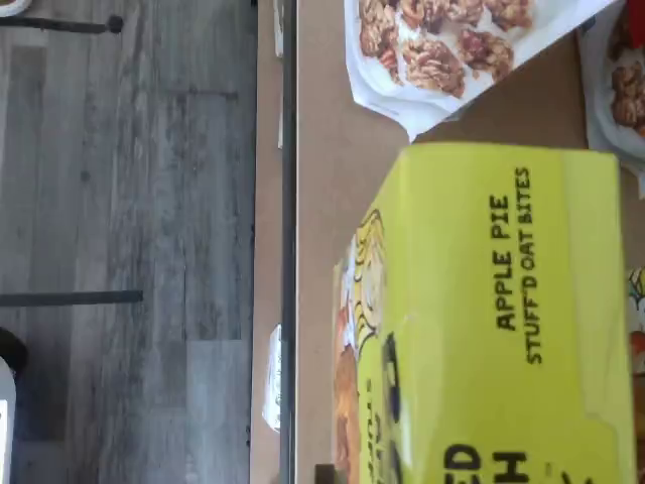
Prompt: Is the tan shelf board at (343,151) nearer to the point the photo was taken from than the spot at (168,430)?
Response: Yes.

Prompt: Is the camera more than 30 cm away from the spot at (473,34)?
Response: No.

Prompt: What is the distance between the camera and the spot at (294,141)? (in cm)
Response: Roughly 29.6 cm.

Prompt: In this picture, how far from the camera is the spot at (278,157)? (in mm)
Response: Roughly 973 mm.

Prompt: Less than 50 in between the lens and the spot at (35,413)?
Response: Yes.

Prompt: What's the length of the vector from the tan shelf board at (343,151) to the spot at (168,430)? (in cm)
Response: Roughly 75.8 cm.

